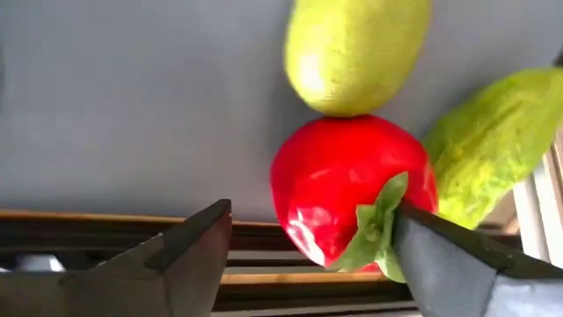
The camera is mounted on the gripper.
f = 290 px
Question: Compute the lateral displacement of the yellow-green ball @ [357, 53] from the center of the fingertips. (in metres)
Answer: 0.014 metres right

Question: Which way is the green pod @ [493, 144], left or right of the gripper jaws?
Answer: Right

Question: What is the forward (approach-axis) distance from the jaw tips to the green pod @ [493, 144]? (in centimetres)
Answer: 2.9 centimetres

